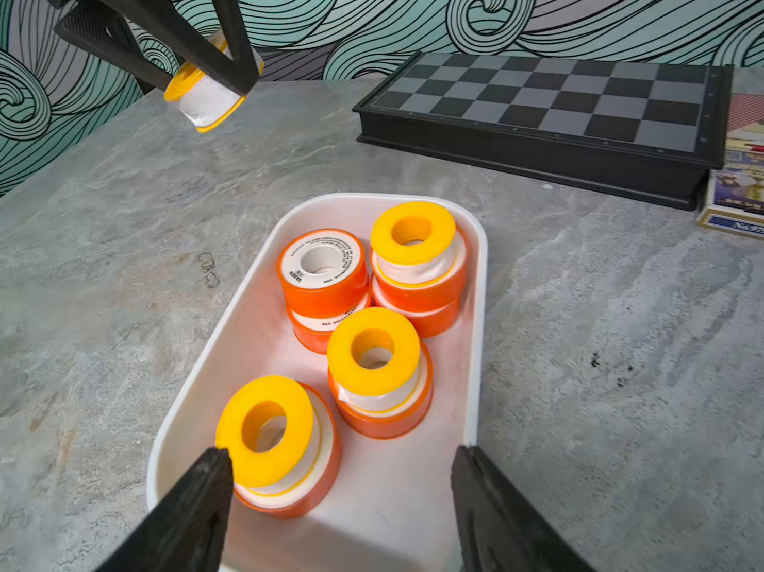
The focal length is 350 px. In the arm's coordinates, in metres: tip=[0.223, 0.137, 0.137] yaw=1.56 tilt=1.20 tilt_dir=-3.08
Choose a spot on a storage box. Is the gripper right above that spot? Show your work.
Storage box: pixel (395, 477)
Going straight down, the gripper lands at: (381, 534)
Error right in the picture ≈ 0.010 m
Error up in the picture ≈ 0.027 m
Picture right, in the arm's axes = (cos(yaw), sin(yaw)) = (cos(1.56), sin(1.56)) = (0.011, 1.000)
Picture up, in the arm's axes = (-sin(yaw), cos(yaw)) = (-1.000, 0.011)
Move = error right * picture right + error up * picture up = 0.010 * (0.011, 1.000) + 0.027 * (-1.000, 0.011) = (-0.027, 0.010) m
Target = tip + move = (0.223, 0.137) + (-0.027, 0.010) = (0.196, 0.147) m
Distance to move = sqrt((-0.027)^2 + 0.010^2) = 0.029 m
Lined up (within 0.02 m)? 0.029 >= 0.02, so no
